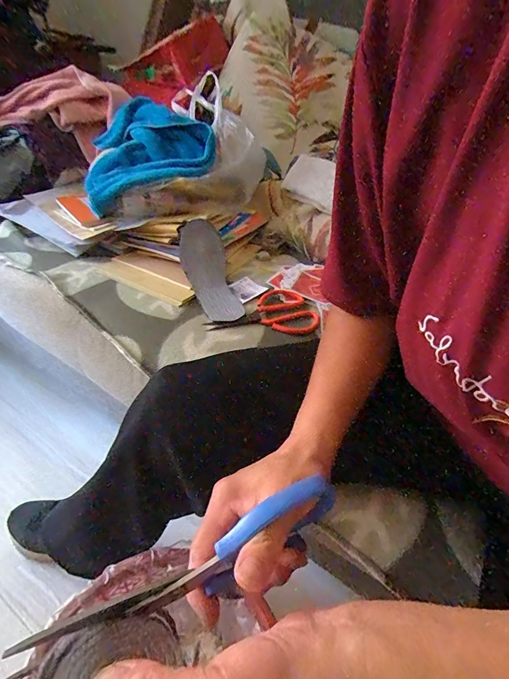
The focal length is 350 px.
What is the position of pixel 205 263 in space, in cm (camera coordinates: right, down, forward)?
(-9.0, -13.7, 63.3)

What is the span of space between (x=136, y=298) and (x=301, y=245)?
34.1 cm

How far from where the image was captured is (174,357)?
46.9cm

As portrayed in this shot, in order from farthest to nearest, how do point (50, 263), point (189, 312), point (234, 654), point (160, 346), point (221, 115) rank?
point (221, 115) → point (50, 263) → point (189, 312) → point (160, 346) → point (234, 654)

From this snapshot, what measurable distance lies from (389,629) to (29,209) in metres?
0.82

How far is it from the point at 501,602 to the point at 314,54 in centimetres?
100.4

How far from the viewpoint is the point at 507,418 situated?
0.21m

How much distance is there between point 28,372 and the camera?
0.84 meters

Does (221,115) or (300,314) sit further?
(221,115)

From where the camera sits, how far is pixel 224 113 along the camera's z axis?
726mm

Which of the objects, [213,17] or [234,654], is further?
[213,17]

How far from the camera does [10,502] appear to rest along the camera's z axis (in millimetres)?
712

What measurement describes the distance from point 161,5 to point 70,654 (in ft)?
5.16

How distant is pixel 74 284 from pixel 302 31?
30.62 inches

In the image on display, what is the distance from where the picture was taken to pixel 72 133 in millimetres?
826

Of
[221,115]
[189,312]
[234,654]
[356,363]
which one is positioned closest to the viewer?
[234,654]

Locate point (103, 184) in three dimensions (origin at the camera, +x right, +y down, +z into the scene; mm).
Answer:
(-281, -287, 647)

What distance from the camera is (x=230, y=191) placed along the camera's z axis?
0.73m

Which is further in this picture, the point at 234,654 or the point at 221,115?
the point at 221,115

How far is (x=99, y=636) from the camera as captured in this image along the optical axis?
172 millimetres

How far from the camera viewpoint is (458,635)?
163 mm

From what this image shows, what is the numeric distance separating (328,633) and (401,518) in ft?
0.77

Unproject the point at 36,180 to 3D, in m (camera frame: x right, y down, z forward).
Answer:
(-0.544, -0.397, 0.873)
